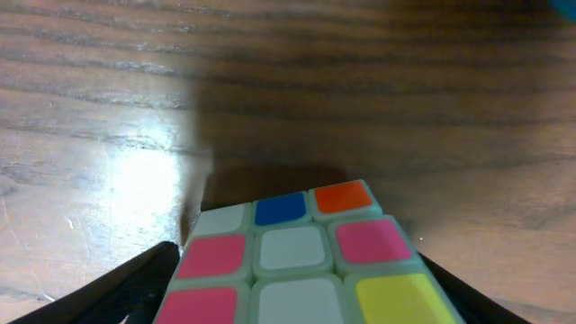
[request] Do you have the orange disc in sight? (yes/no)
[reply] no
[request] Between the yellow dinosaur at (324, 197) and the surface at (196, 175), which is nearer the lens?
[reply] No yellow dinosaur in view, so I can't say.
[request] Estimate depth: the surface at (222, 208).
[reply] Looks like 0.095 m.
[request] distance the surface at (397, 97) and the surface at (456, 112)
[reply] Roughly 0.020 m in a straight line.
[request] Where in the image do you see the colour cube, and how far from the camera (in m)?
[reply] (302, 265), 0.066 m
